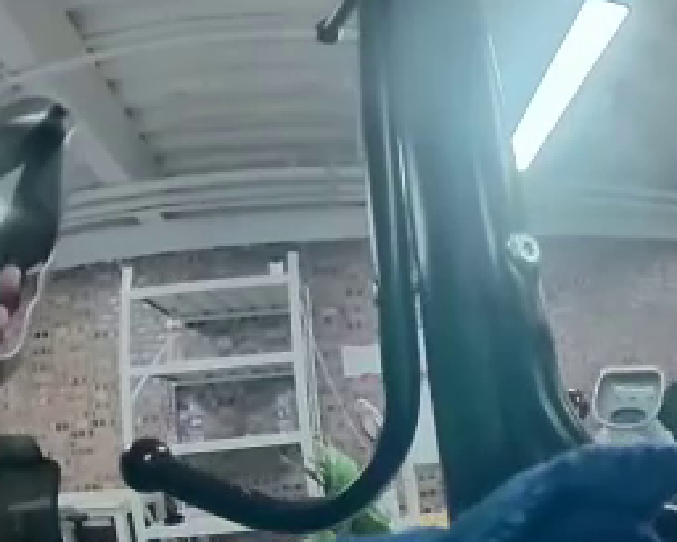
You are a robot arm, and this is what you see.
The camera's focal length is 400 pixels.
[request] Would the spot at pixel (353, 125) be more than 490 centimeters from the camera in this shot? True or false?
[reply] False.
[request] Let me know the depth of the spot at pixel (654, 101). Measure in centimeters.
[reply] 220.4 centimeters.
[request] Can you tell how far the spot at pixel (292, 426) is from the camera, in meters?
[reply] 2.118 meters.
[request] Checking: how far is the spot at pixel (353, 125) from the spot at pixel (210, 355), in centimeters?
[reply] 182.5 centimeters.
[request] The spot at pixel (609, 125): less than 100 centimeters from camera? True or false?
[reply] False.
